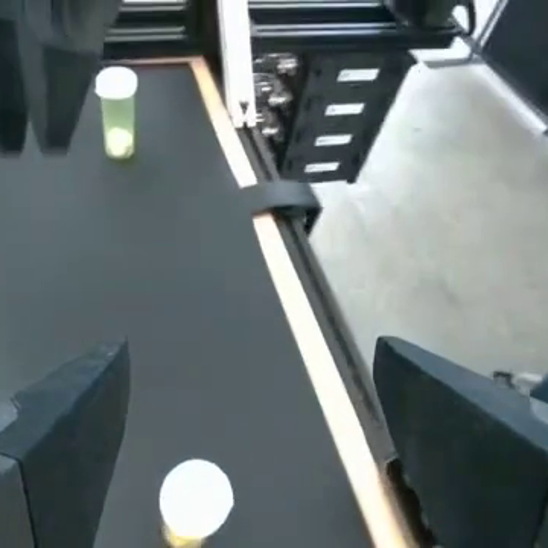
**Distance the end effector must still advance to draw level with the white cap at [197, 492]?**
5.5 cm

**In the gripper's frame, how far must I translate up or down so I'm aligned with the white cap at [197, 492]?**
down: 8.8 cm

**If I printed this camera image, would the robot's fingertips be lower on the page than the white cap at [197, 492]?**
no

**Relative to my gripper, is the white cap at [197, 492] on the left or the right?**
left

